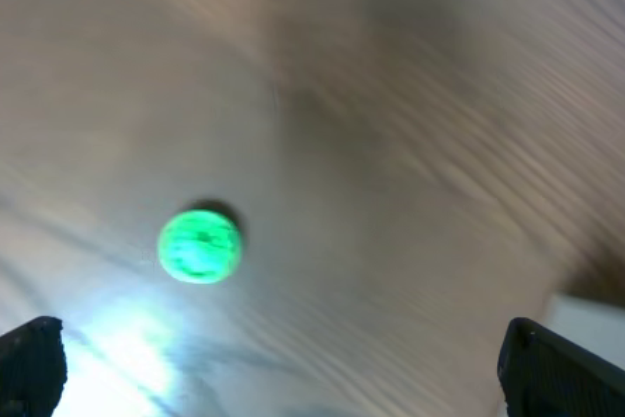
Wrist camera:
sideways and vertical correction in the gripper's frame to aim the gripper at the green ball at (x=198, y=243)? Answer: left: 5.5 centimeters / down: 11.0 centimeters
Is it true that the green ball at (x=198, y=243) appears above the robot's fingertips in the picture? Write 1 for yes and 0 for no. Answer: 1
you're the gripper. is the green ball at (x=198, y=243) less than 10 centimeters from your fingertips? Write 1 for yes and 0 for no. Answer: 0
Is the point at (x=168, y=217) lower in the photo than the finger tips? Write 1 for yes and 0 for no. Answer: 0
